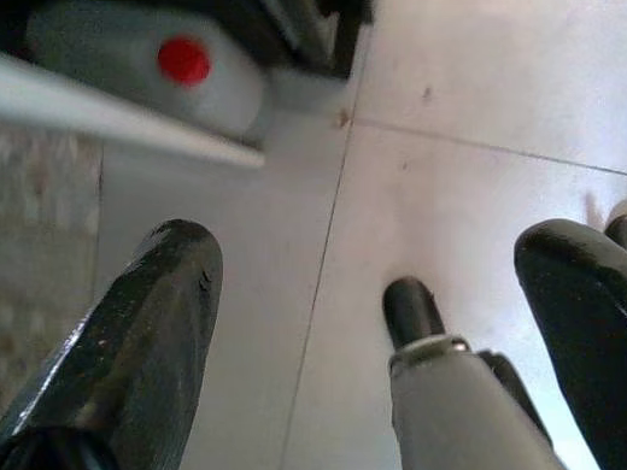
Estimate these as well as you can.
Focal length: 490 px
The depth of the point at 0,131 is 736 millimetres.
The point at 534,137 sits 605 millimetres from the camera.
Measured from the camera, the point at 212,100 is 472 millimetres away.
Measured from the camera, the farther of the point at 97,250 and the point at 480,327 is the point at 97,250.
As the crow flies, the point at 513,141 to the point at 480,327 is 246 millimetres.
The estimated depth of the point at 327,317 from the camera is 677 millimetres.
The point at 513,141 appears at a camera distance of 610 millimetres.
